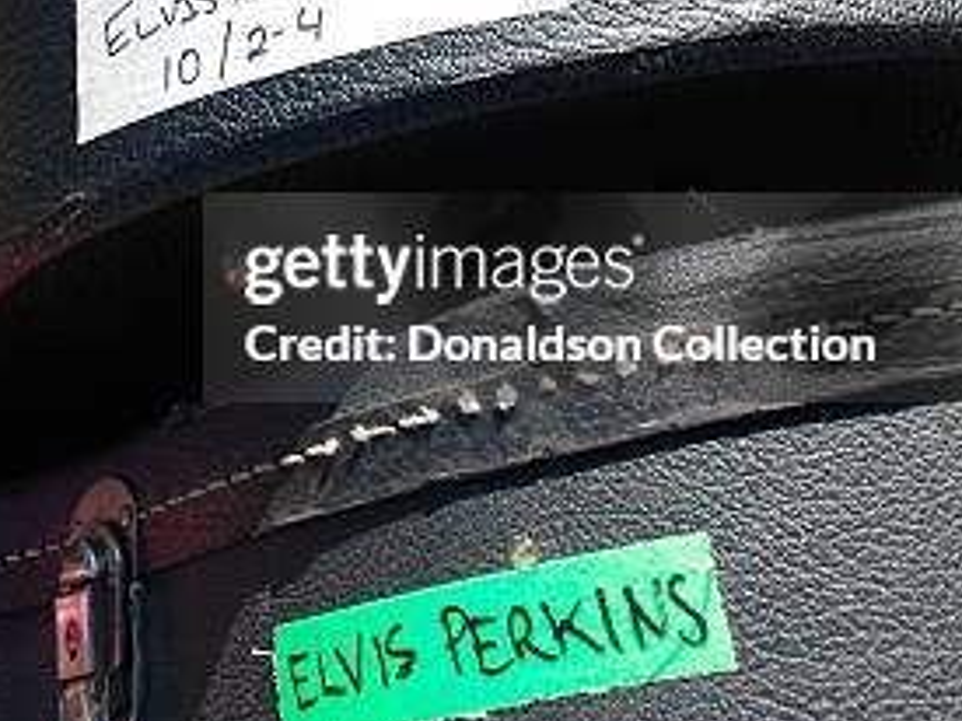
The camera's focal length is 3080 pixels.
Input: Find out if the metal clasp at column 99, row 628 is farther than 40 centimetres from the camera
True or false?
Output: true
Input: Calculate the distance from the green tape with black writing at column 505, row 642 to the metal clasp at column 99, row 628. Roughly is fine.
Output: 12 centimetres
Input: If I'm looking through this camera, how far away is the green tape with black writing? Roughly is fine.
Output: 72 centimetres
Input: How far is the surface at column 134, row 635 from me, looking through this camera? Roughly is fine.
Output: 78 centimetres
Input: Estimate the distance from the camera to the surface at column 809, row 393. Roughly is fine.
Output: 73 centimetres
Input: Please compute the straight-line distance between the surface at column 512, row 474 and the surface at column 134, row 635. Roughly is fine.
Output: 12 centimetres
